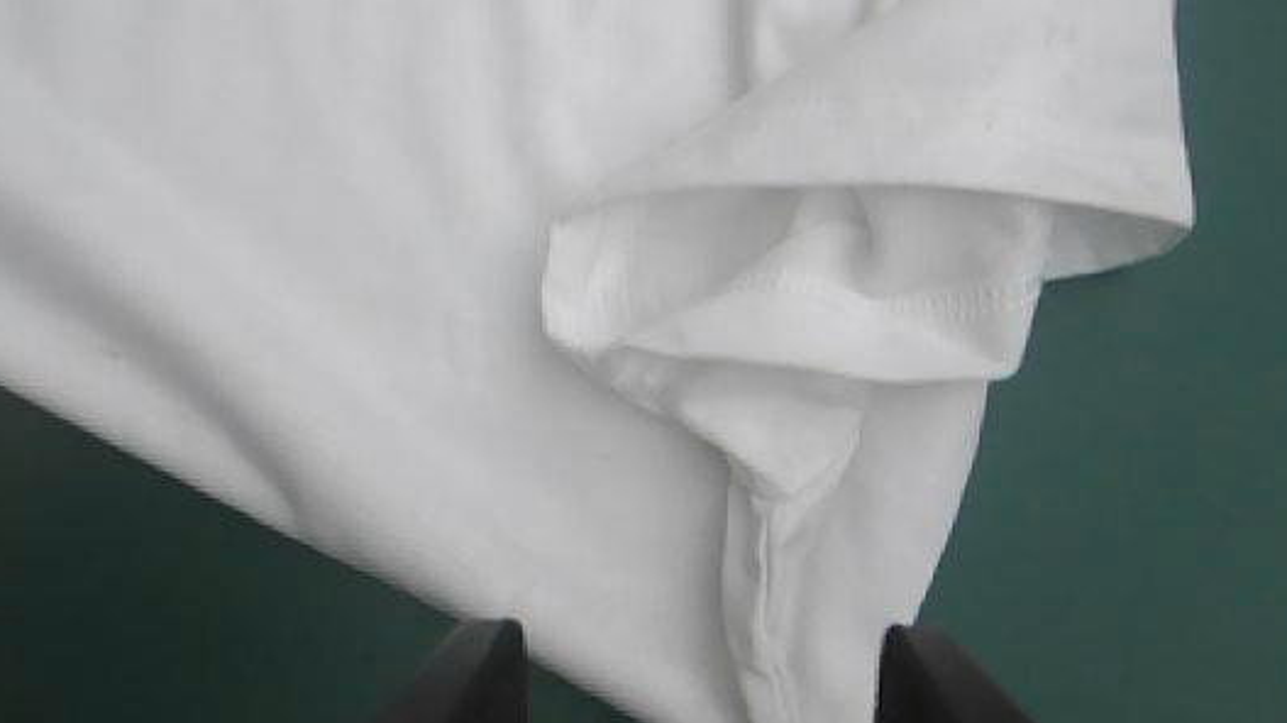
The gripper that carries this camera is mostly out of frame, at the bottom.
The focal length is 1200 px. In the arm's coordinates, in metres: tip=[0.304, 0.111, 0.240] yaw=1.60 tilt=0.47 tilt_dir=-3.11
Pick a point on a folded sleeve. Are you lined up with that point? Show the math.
Folded sleeve: pixel (885, 279)
Spot straight below the gripper: (687, 608)
Offset right in the picture ≈ 0.042 m
Offset up in the picture ≈ 0.075 m
Picture right, in the arm's axes = (cos(yaw), sin(yaw)) = (cos(1.60), sin(1.60)) = (-0.029, 1.000)
Picture up, in the arm's axes = (-sin(yaw), cos(yaw)) = (-1.000, -0.029)
Move = offset right × picture right + offset up × picture up = 0.042 × (-0.029, 1.000) + 0.075 × (-1.000, -0.029) = (-0.076, 0.040) m
Goal = tip + move = (0.304, 0.111) + (-0.076, 0.040) = (0.228, 0.151) m
Length of the move = √((-0.076)² + 0.040²) = 0.086 m
Lined up (within 0.02 m)? 0.086 ≥ 0.02, so no
